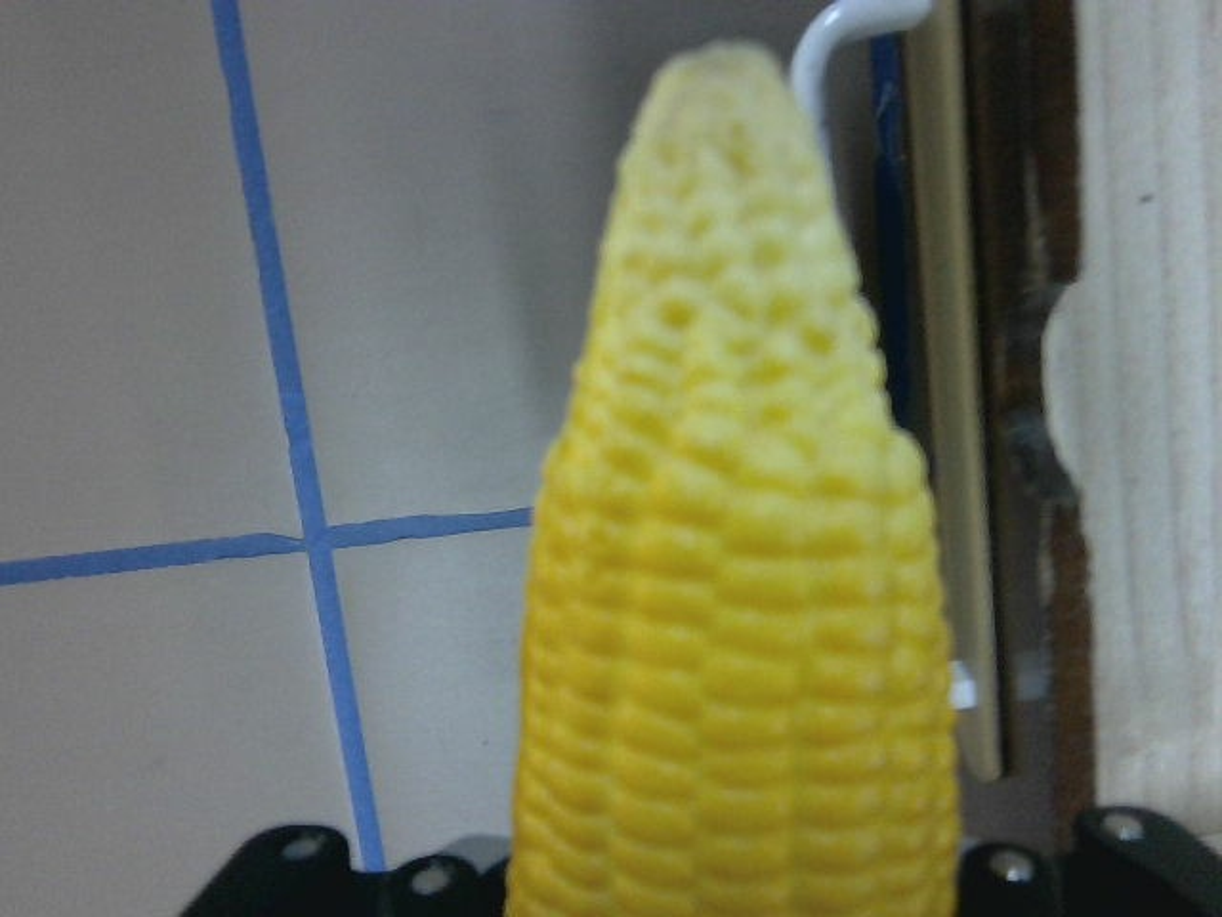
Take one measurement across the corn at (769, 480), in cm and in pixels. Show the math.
True size ≈ 4.4 cm
Edges: (545, 480), (925, 480)
Apparent size = 925 - 545 = 380 px
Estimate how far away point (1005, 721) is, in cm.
20.2
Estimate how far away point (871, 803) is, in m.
0.095
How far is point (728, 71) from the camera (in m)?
0.105
